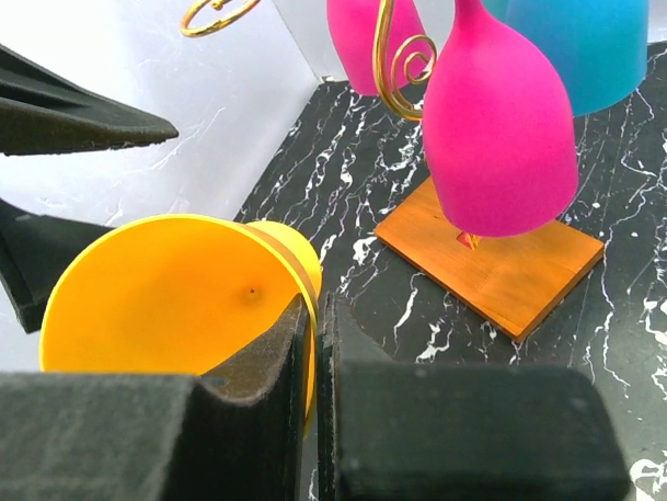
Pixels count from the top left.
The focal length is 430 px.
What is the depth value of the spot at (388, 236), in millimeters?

Somewhere near 504 mm.

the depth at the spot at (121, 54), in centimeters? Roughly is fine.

About 56 cm from the camera.

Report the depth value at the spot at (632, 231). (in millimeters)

It's about 398 mm away.

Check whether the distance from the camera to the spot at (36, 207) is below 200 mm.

No.

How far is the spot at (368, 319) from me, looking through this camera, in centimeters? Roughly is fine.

Estimated at 47 cm.

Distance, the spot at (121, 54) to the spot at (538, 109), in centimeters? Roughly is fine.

Best guess: 55 cm.

